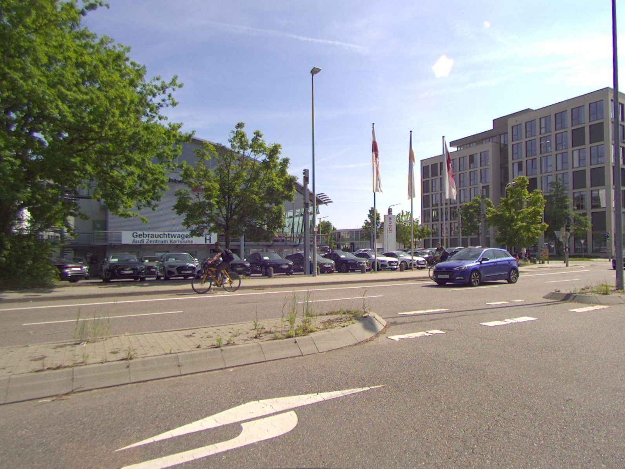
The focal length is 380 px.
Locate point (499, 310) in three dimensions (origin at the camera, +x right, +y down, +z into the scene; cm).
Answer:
(390, 152, 802)

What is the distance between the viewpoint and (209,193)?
1634 cm

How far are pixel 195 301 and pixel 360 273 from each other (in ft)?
36.3

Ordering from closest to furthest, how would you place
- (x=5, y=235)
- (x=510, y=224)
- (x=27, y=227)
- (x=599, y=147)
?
(x=5, y=235)
(x=27, y=227)
(x=510, y=224)
(x=599, y=147)

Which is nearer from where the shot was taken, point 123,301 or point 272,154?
point 123,301

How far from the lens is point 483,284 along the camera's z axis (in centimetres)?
1385

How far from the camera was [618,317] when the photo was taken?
7430 mm

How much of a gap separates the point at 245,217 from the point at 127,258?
6087 millimetres

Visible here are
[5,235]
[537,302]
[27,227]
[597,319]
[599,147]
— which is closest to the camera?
[597,319]

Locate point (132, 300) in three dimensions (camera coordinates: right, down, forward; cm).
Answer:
(-500, 177, 1063)

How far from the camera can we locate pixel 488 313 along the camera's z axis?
770 centimetres

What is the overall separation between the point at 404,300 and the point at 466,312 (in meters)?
2.26

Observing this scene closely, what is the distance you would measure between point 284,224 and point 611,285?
12.9 meters

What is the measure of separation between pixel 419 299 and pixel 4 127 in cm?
1475

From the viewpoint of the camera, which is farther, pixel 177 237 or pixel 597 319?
pixel 177 237

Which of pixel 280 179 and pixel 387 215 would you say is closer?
pixel 280 179

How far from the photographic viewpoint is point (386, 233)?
32.9 m

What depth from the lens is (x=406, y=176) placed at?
25.3m

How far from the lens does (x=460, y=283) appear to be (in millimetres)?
14706

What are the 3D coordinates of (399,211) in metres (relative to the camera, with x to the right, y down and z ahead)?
(12.58, -3.24, 56.10)

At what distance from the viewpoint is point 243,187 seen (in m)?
20.5

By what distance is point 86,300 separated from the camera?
10757 millimetres

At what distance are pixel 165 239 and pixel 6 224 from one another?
18.6 meters
